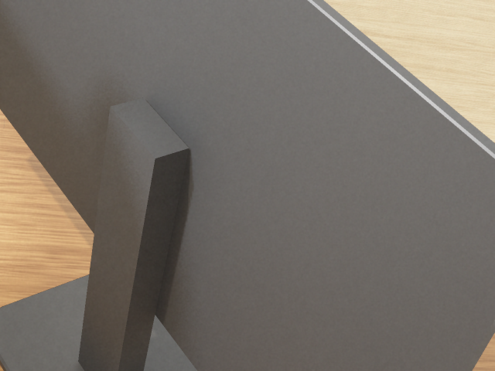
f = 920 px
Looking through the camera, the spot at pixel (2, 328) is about 78.0 centimeters away.
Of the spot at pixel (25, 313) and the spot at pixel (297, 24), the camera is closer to the spot at pixel (297, 24).
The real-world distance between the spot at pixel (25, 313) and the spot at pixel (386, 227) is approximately 44.0 centimeters.
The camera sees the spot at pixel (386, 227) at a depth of 45.2 centimeters.
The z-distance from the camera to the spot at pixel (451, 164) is 40.5 centimeters.
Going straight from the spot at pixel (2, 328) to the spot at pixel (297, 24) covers 44.1 centimeters.
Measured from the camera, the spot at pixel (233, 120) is 53.2 centimeters away.
